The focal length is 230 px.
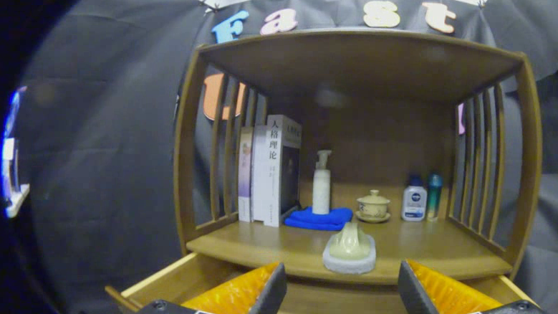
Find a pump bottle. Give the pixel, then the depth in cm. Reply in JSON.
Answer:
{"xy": [321, 184], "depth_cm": 56.6}

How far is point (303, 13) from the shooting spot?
1.05 m

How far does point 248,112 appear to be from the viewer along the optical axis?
0.58m

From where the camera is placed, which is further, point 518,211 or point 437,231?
point 437,231

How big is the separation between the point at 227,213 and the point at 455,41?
1.870 ft

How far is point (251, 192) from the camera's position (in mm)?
518

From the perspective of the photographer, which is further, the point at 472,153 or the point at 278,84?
the point at 278,84

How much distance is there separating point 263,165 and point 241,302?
1.378ft

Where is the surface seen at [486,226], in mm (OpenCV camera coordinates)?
(390, 155, 291)

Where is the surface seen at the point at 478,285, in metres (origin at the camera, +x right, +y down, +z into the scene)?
(0.285, 0.229, 0.195)

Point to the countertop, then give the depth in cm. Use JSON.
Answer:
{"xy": [441, 250], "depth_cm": 28.2}

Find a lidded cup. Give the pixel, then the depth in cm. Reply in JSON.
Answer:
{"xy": [374, 206], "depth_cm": 49.2}

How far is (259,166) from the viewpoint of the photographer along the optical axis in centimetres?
51.1

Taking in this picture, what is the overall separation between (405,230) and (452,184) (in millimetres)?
210

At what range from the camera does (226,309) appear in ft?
0.28

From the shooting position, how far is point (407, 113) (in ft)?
1.78

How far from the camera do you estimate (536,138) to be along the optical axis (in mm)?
160

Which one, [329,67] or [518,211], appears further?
[329,67]

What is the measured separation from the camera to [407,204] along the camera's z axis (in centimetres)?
49.7

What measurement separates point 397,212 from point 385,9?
3.728ft
